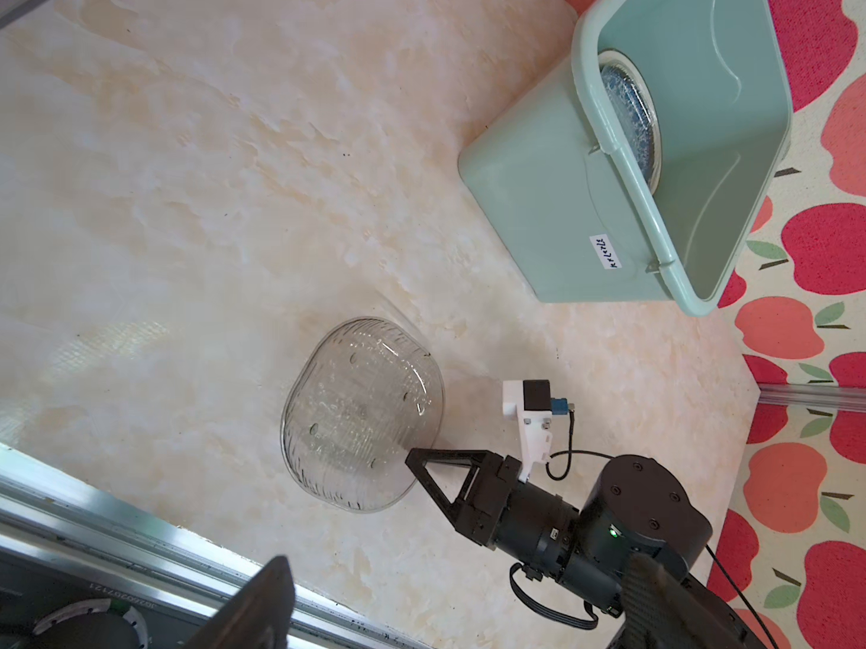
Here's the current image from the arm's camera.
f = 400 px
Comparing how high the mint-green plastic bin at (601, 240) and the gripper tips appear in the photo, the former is higher.
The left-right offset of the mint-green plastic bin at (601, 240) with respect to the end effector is 13 centimeters to the right.
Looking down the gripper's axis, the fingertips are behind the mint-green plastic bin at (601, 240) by 31 centimeters.
